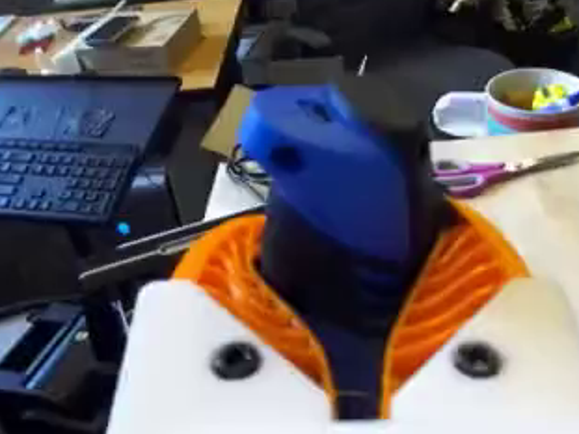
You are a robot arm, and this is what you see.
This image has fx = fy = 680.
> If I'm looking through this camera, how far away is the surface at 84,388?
Approximately 0.39m.
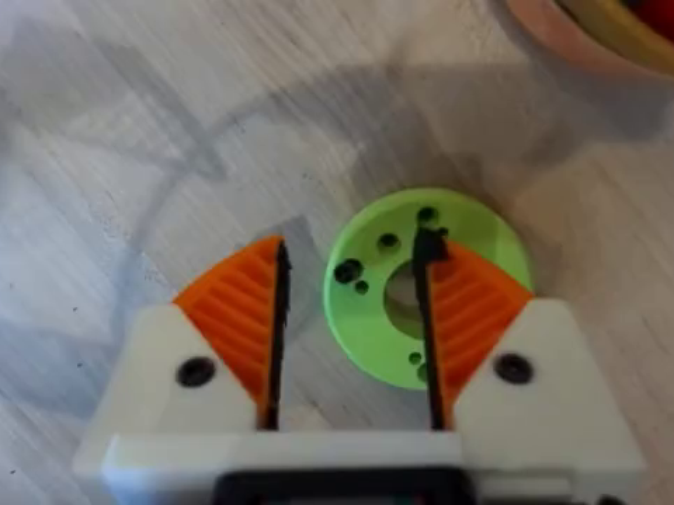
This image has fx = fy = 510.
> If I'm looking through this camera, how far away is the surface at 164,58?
Approximately 0.22m.
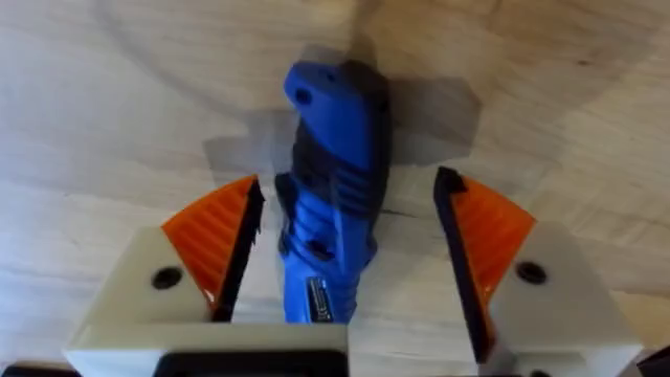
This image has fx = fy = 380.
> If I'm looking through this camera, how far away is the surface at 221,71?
Approximately 0.19m.
